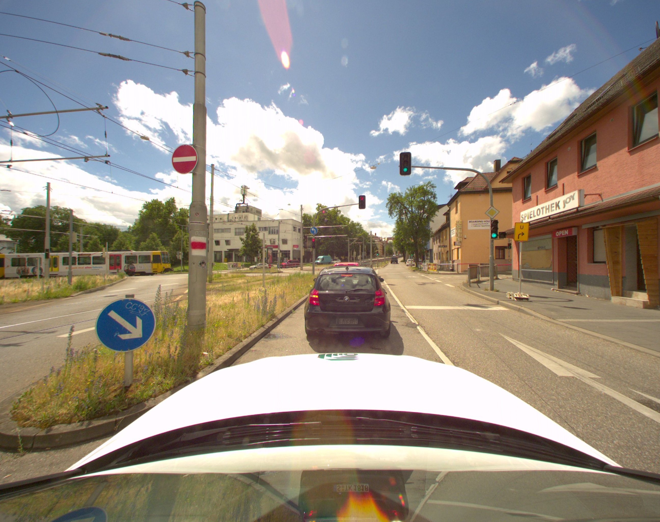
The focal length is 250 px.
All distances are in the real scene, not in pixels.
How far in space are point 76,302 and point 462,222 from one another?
2931cm

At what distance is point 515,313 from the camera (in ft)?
23.0

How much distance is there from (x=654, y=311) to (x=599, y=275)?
2.58 meters

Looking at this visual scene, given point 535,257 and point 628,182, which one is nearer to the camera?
point 628,182

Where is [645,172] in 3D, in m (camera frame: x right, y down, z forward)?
(9.13, -2.51, 7.26)

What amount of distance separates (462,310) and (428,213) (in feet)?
106

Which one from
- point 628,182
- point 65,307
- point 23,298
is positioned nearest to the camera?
point 628,182

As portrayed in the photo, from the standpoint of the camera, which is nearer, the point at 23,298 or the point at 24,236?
the point at 23,298

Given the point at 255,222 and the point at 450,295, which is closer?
the point at 450,295

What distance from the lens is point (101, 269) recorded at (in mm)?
33412

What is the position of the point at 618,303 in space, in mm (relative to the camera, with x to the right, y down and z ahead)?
(8846, 1358, 7692)

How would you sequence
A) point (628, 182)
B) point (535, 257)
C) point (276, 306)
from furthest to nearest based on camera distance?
point (535, 257)
point (628, 182)
point (276, 306)

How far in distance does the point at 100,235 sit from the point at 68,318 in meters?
95.2

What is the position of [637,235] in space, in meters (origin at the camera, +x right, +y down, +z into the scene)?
(8.67, -0.69, 7.07)

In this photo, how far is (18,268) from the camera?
31.9 m

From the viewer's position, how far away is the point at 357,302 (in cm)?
446

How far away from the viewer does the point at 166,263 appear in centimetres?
3513

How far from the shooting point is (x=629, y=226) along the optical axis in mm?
7888

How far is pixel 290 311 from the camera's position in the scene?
23.7 ft

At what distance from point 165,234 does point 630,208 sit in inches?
3179

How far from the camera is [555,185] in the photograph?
1127 centimetres

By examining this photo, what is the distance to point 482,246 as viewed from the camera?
1013 inches

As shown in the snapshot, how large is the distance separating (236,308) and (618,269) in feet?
39.7
